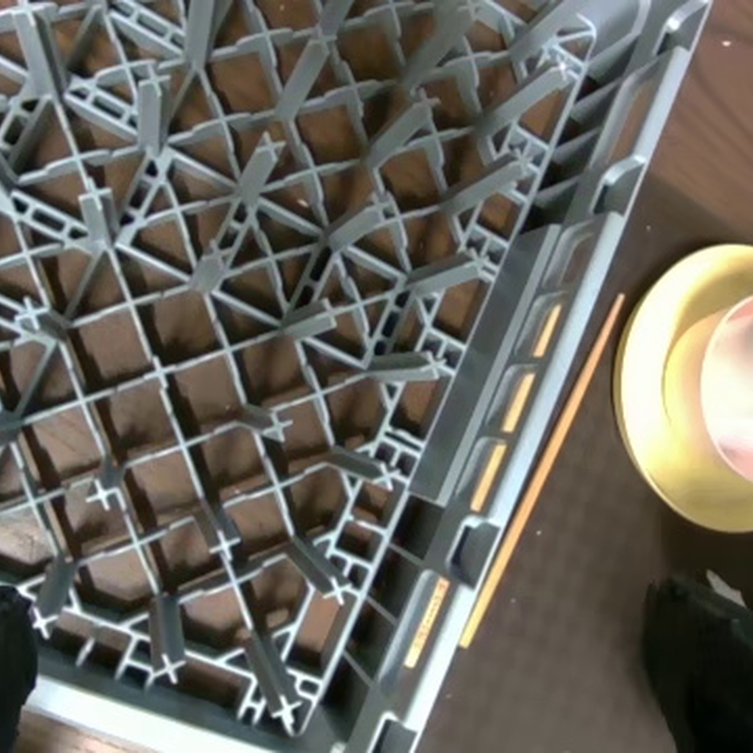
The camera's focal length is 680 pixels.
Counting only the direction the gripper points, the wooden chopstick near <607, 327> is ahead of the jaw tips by 12.9 inches.
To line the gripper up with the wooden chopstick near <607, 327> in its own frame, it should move 6.9 inches to the right and 3.5 inches down.
